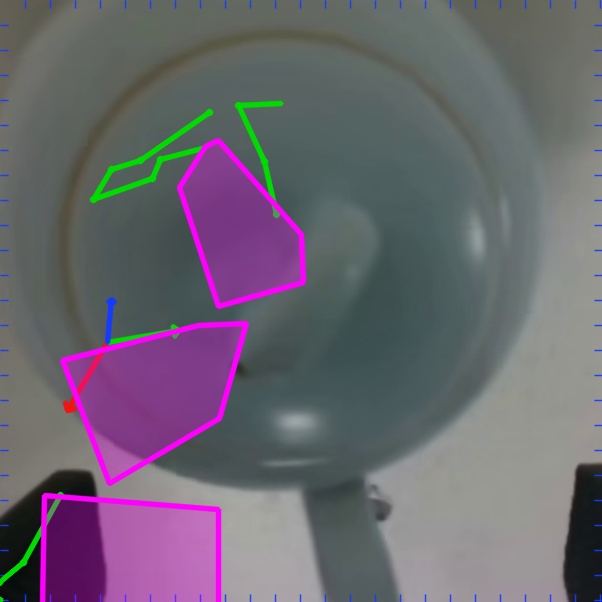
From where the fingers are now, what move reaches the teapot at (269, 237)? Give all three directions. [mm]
10 left / 51 up / 27 back
